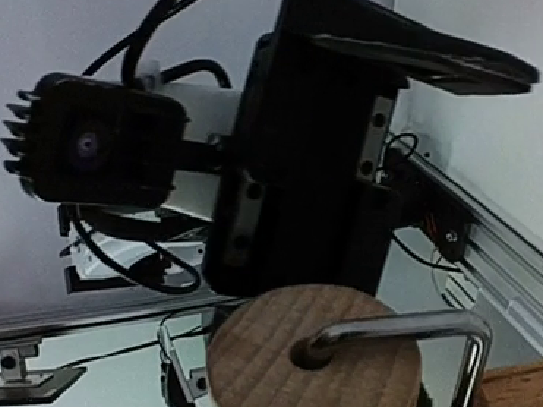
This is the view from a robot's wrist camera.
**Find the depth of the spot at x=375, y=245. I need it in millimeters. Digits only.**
196

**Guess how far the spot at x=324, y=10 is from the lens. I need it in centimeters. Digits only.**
15.1

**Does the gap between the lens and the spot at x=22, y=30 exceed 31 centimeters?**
yes

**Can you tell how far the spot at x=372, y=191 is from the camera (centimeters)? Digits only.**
19.1

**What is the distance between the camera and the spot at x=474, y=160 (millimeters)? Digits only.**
551

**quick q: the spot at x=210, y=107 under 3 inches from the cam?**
no

